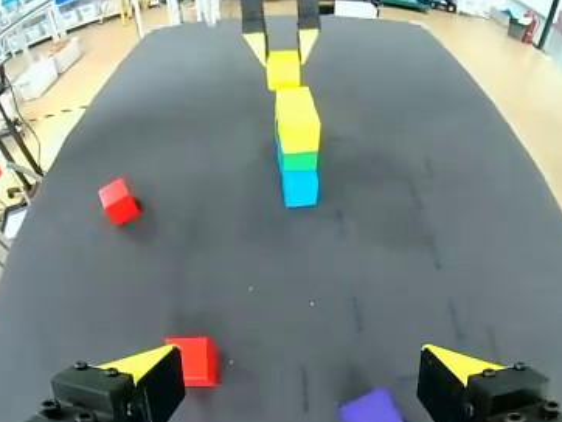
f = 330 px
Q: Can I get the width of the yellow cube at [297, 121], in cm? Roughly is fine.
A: About 3 cm.
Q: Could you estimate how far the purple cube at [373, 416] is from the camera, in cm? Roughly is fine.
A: Around 18 cm.
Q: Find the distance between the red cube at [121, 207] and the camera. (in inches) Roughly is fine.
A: The depth is 11 in.
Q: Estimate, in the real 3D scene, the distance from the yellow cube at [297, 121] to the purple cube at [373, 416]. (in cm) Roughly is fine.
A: It comes to 22 cm.
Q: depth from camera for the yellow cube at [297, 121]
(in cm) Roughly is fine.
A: It's roughly 25 cm from the lens.
